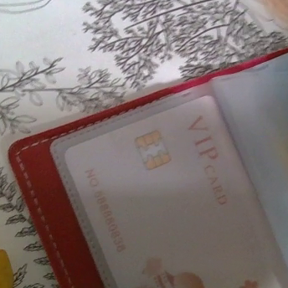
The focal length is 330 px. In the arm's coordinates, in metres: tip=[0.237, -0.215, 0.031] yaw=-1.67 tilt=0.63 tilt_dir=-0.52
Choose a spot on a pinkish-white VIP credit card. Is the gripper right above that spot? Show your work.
Pinkish-white VIP credit card: at (156, 218)
Going straight down, the gripper lands at: (162, 254)
Error right in the image: about -0.002 m
Error up in the image: about 0.012 m
Image right, in the arm's axes = (cos(yaw), sin(yaw)) = (cos(-1.67), sin(-1.67)) = (-0.099, -0.995)
Image up, in the arm's axes = (-sin(yaw), cos(yaw)) = (0.995, -0.099)
Move = error right * image right + error up * image up = -0.002 * (-0.099, -0.995) + 0.012 * (0.995, -0.099) = (0.012, 0.001) m
Target = tip + move = (0.237, -0.215) + (0.012, 0.001) = (0.249, -0.214) m
Length of the move = sqrt(0.012^2 + 0.001^2) = 0.012 m
Lined up (within 0.02 m)? 0.012 < 0.02, so yes
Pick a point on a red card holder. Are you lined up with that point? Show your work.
Red card holder: at (38, 193)
Going straight down, the gripper lands at: (162, 254)
Error right in the image: about -0.038 m
Error up in the image: about 0.020 m
Image right, in the arm's axes = (cos(yaw), sin(yaw)) = (cos(-1.67), sin(-1.67)) = (-0.099, -0.995)
Image up, in the arm's axes = (-sin(yaw), cos(yaw)) = (0.995, -0.099)
Move = error right * image right + error up * image up = -0.038 * (-0.099, -0.995) + 0.020 * (0.995, -0.099) = (0.024, 0.036) m
Target = tip + move = (0.237, -0.215) + (0.024, 0.036) = (0.261, -0.179) m
Length of the move = sqrt(0.024^2 + 0.036^2) = 0.043 m
Lined up (within 0.02 m)? 0.043 >= 0.02, so no
